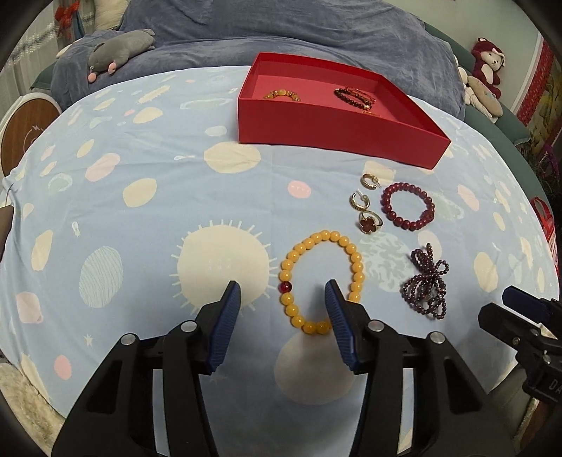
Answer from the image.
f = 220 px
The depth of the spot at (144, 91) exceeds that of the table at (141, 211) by 13.4 centimetres.
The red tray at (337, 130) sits 18.7 centimetres from the camera.
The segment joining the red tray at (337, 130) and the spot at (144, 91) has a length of 35.9 centimetres.
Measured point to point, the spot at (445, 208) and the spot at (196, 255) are 24.6 centimetres apart.
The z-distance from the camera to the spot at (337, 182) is 18.4 centimetres.
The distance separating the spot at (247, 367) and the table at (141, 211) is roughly 13.8 centimetres.
